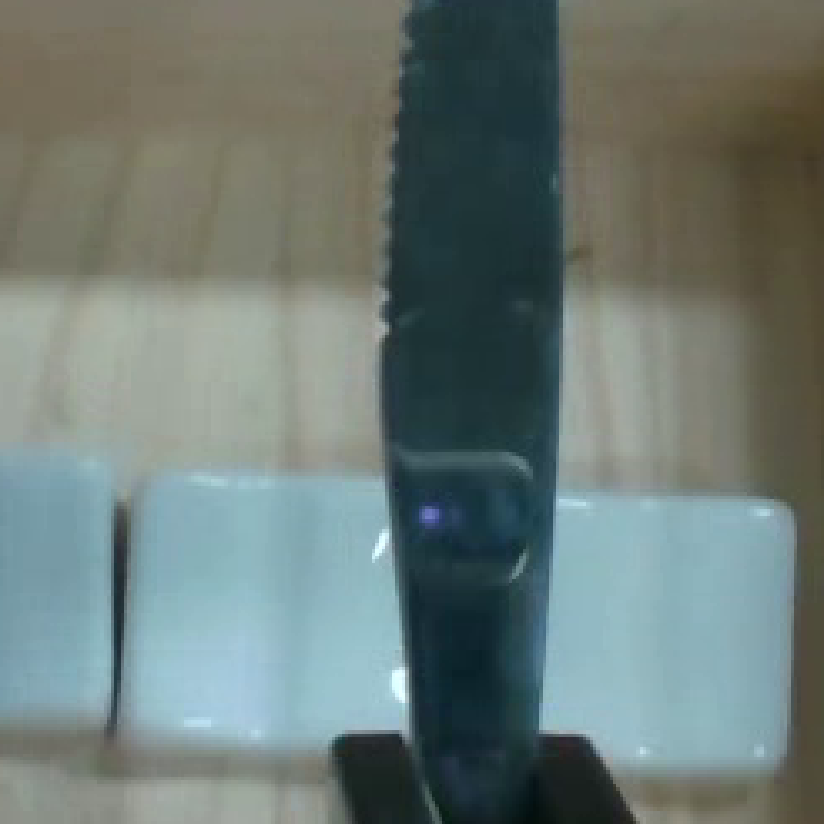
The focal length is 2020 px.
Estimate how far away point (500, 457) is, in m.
0.169
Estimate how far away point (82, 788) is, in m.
0.339
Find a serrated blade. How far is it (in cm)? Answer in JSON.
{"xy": [477, 152], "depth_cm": 16.8}
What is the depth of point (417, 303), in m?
0.169
